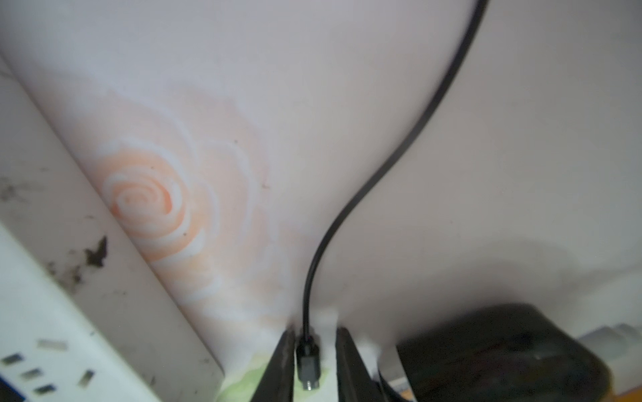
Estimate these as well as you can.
Input: What depth does the camera see the surface at (x=147, y=81) at? Report lengths in centimetres.
Output: 6.5 centimetres
Input: Can you estimate how far the surface at (x=191, y=332) is from the black shaver at (x=503, y=347)? Report lengths in centimetres.
Output: 11.8 centimetres
Input: What's the z-distance of the surface at (x=191, y=332) from the camera? Report lengths in centimetres.
Output: 9.7 centimetres
Input: The surface at (x=333, y=328) vs the black shaver at (x=503, y=347): is the first one farther from the camera?
Output: Yes
Input: Estimate the depth separation of the surface at (x=480, y=287) relative to the surface at (x=56, y=336). Report lengths in centimetres.
Output: 2.6 centimetres
Input: Need depth of the surface at (x=368, y=370) from the camera. Report lengths in centimetres.
Output: 10.9 centimetres
Input: At what distance from the camera does the surface at (x=283, y=108) appear? Report lengths in centimetres.
Output: 6.8 centimetres
